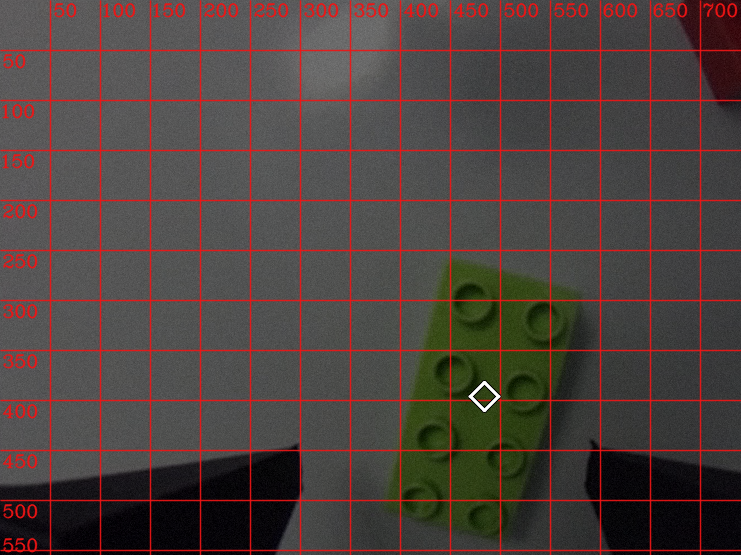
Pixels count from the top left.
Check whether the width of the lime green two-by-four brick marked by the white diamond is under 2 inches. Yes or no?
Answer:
yes
